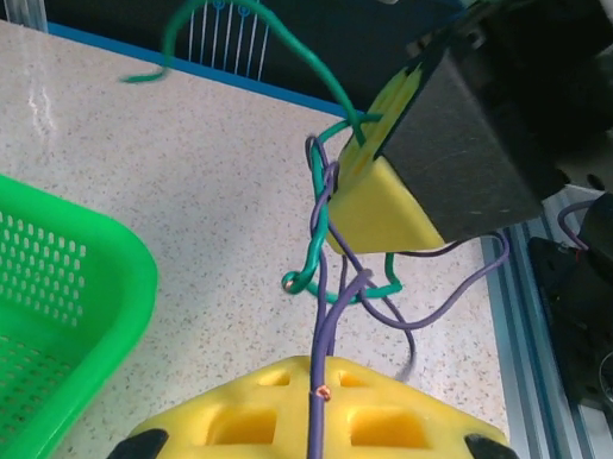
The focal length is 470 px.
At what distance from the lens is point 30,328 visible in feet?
1.028

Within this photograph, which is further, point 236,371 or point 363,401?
point 236,371

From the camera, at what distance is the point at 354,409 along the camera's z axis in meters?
0.071

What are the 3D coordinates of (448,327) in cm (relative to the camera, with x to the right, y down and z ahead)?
(12.2, 8.4, 39.9)

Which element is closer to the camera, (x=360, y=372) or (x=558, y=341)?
(x=360, y=372)

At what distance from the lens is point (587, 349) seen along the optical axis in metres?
0.401

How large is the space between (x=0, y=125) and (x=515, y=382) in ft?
1.795

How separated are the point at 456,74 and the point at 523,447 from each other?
30.4 cm

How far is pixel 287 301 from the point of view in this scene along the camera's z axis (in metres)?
0.385

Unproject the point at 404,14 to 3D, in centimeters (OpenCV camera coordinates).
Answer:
(12.8, -28.1, 59.3)

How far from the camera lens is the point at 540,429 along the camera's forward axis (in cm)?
34.6

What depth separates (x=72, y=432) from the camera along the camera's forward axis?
0.278 metres

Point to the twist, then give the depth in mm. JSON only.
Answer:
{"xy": [320, 208], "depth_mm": 162}

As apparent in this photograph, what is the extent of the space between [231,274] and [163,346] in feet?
0.282

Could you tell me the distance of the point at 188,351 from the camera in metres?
0.334

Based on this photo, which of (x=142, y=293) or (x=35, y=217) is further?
(x=35, y=217)

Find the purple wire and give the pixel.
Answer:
[319,327]

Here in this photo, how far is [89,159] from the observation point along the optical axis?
46.5 centimetres

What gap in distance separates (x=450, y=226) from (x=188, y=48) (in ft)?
2.108
